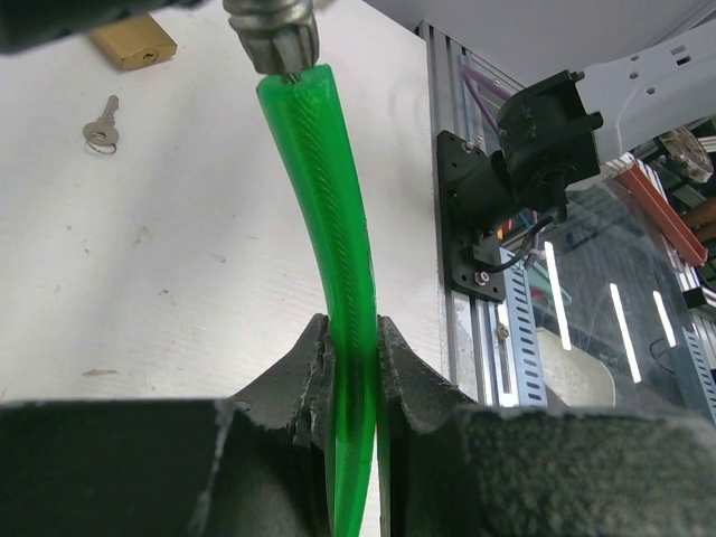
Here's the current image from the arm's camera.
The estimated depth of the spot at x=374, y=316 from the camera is 11 cm.
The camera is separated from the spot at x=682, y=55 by 30 cm.
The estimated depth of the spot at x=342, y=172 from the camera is 8 cm.
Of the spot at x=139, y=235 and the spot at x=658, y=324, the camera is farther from the spot at x=658, y=324.
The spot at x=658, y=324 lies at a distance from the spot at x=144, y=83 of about 66 cm.
